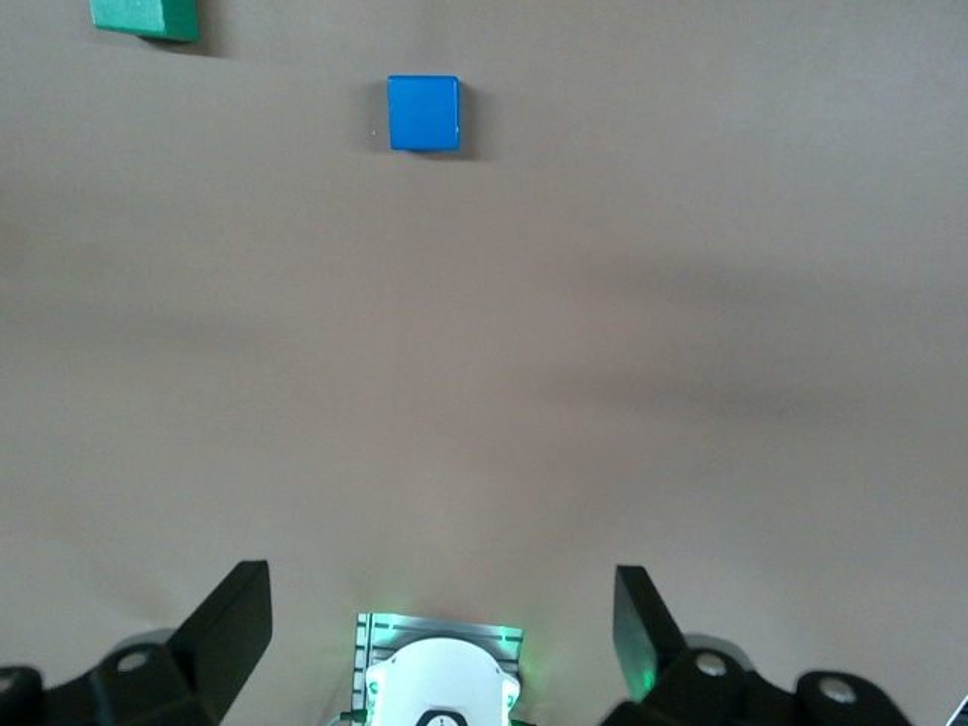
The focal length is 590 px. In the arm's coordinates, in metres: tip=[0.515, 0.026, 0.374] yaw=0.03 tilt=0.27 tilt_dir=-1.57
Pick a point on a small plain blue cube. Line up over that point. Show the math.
Small plain blue cube: pixel (425, 102)
Going straight down, the gripper lands at: (474, 271)
Gap right in the image ~ -0.030 m
Gap up in the image ~ 0.134 m
Image right, in the arm's axes = (cos(yaw), sin(yaw)) = (cos(0.03), sin(0.03)) = (1.000, 0.030)
Image up, in the arm's axes = (-sin(yaw), cos(yaw)) = (-0.030, 1.000)
Move = gap right * image right + gap up * image up = -0.030 * (1.000, 0.030) + 0.134 * (-0.030, 1.000) = (-0.034, 0.133) m
New position = tip + move = (0.515, 0.026) + (-0.034, 0.133) = (0.481, 0.159) m
Length of the move = sqrt((-0.034)**2 + 0.133**2) = 0.137 m
Lined up already (within 0.02 m)? 0.137 >= 0.02, so no
